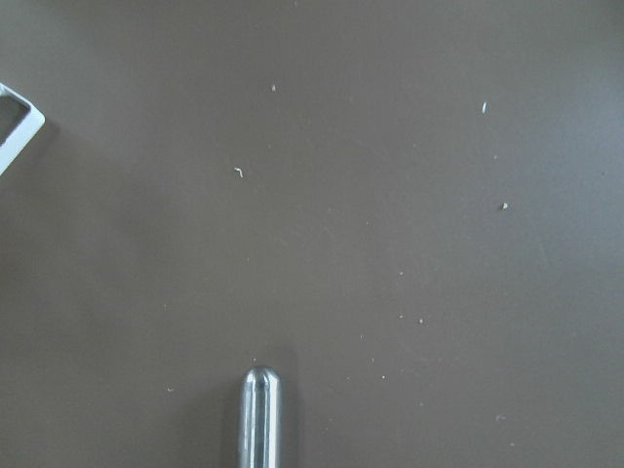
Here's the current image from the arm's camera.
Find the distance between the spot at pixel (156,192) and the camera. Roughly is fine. Somewhere near 11 in.
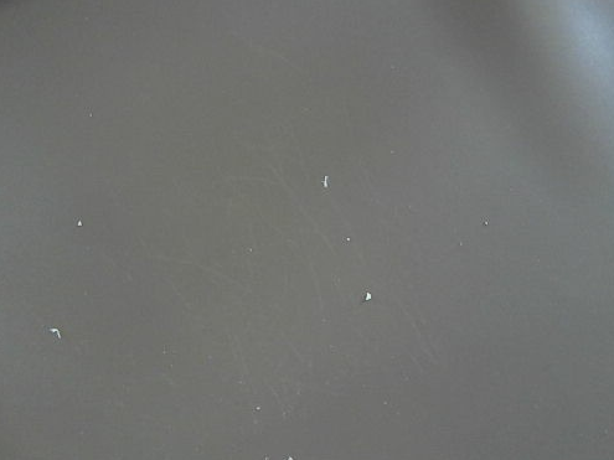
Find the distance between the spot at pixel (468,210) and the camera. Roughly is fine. Somewhere near 13 in.
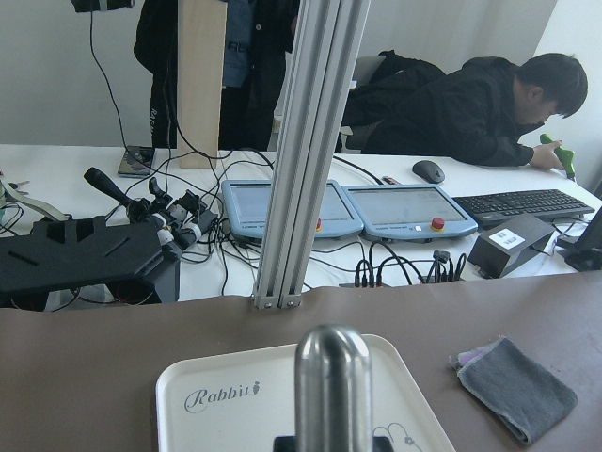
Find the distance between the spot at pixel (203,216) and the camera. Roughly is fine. Somewhere near 35 in.
